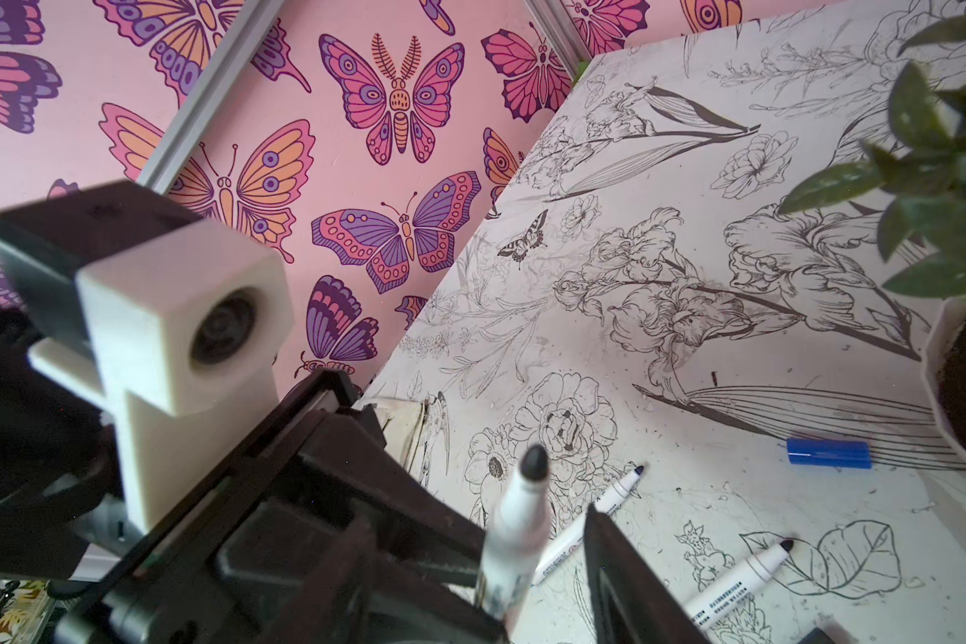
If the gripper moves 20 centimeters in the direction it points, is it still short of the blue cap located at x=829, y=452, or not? no
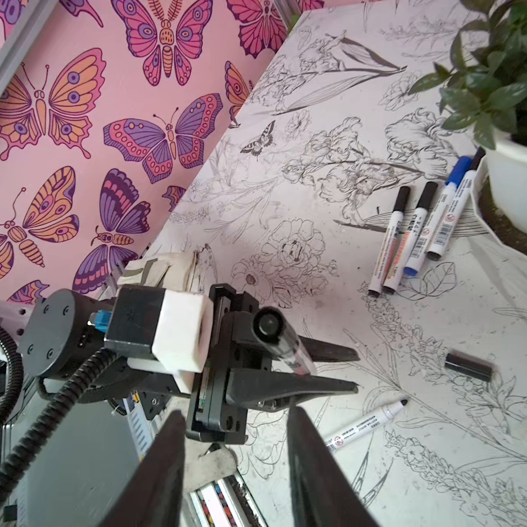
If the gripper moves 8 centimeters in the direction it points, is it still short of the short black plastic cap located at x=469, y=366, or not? yes
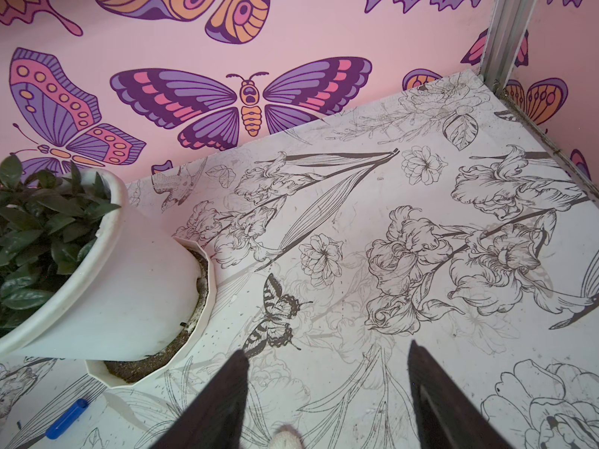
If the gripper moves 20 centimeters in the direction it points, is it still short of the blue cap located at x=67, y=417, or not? no
